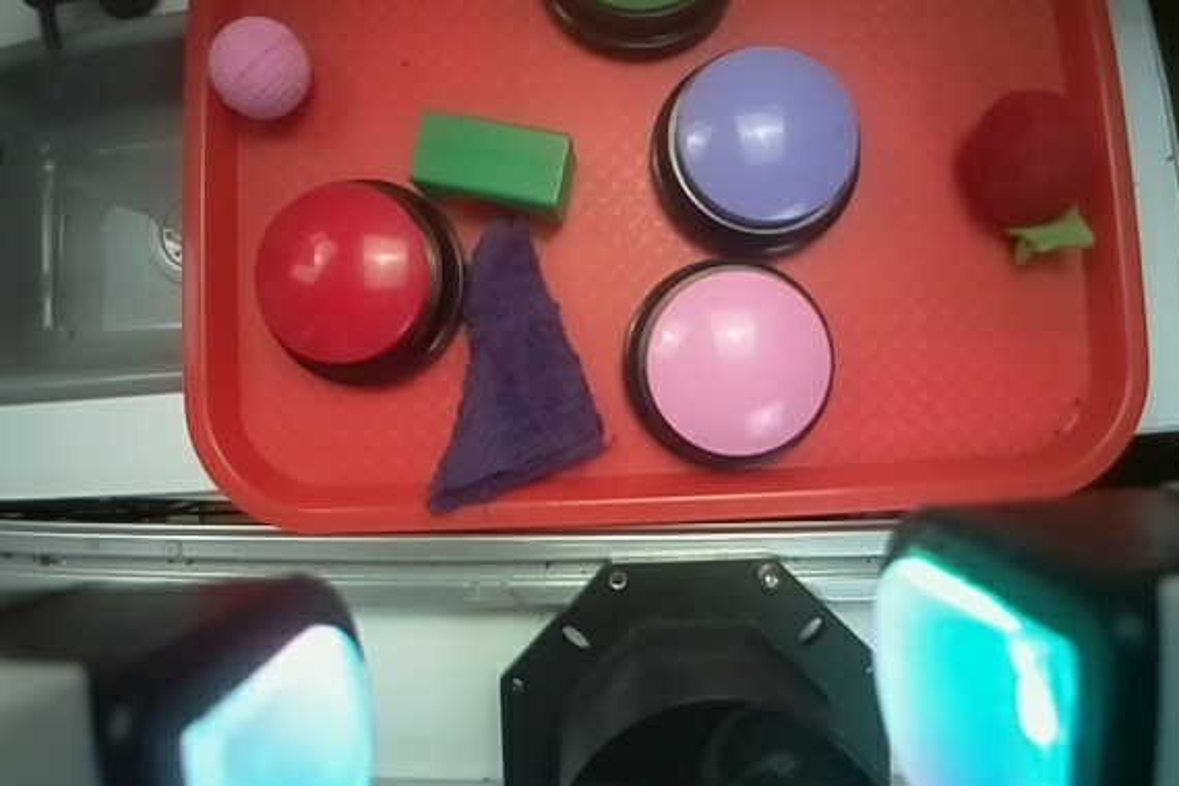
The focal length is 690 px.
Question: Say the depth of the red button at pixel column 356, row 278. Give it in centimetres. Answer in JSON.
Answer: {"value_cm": 26}

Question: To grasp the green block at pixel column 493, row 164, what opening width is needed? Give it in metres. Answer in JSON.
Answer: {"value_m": 0.03}

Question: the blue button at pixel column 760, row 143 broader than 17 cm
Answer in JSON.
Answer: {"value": false}

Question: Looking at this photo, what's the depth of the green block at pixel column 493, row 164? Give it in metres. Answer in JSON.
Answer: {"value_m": 0.26}

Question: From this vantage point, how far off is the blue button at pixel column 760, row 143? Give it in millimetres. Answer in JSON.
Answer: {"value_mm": 263}

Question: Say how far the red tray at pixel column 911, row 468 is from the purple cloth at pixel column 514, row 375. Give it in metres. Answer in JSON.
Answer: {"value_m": 0.17}

